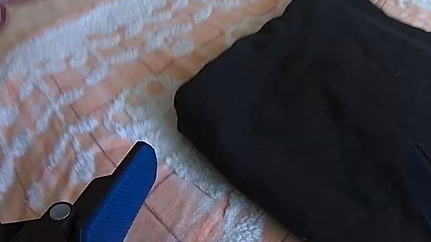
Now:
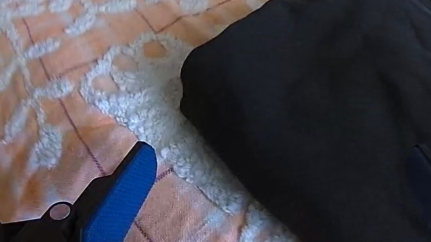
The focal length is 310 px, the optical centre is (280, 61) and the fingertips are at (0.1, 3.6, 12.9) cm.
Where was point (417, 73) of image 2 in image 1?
[358, 83]
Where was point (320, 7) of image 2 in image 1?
[277, 40]
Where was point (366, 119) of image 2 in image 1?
[311, 124]
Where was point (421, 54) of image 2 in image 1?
[365, 65]
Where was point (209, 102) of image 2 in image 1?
[196, 124]
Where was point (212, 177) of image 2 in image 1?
[203, 175]
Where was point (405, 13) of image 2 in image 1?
[354, 32]
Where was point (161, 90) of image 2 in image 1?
[164, 117]
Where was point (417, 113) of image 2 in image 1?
[356, 113]
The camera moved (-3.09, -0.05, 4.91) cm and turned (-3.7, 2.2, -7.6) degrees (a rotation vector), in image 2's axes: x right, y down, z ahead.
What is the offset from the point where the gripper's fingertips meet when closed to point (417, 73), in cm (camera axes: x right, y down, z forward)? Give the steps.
In image 1: (358, 83)
Lens distortion: too large to triangulate
Estimated depth ≈ 15.3 cm
Right of the camera ≈ 7.2 cm
Down from the camera ≈ 0.6 cm
From the fingertips = (right, down, depth) - fingertips = (7.2, 0.6, 15.3) - (0.1, 3.6, 12.9) = (7.1, -3.0, 2.4) cm
Would closing now pinch that exact spot? no
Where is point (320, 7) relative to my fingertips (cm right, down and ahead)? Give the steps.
In image 1: (277, 40)
Lens distortion: small
With the camera's turn undone = (277, 40) rotated by (3.7, -2.2, 7.6) degrees = (269, 19)
Disparity in x = 269 - 320 = -51 px
Pixels from centre = 269 - 280 = -11 px
Depth = (focal length × move right - pixels from centre × move ahead) / disparity = (310 × (-3.09) - (-11) × 4.91) / (-51) = (-957.9 - (-54.01)) / (-51) = -903.89 / (-51) = 17.7 cm
Right of the camera = (x - centre x) × depth / focal length = (320 - 280) × 17.7 / 310 = 2.3 cm
Down from the camera = (y - centre y) × depth / focal length = (7 - 61) × 17.7 / 310 = -3.1 cm
From the fingertips = (right, down, depth) - fingertips = (2.3, -3.1, 17.7) - (0.1, 3.6, 12.9) = (2.2, -6.7, 4.8) cm
Would closing now pinch that exact spot? no
